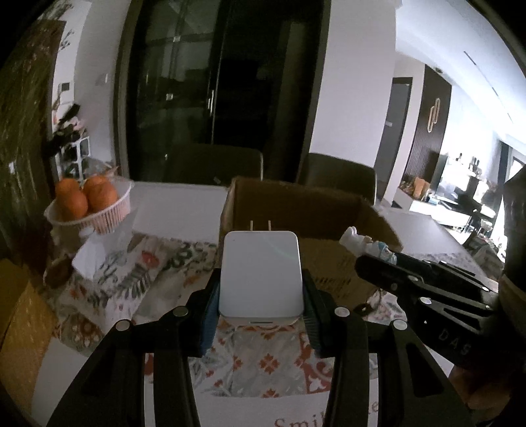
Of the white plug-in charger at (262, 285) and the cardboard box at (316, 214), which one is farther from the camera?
the cardboard box
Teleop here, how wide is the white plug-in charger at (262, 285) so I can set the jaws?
4.3 cm
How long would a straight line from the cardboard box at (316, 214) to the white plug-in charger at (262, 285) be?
27.3 cm
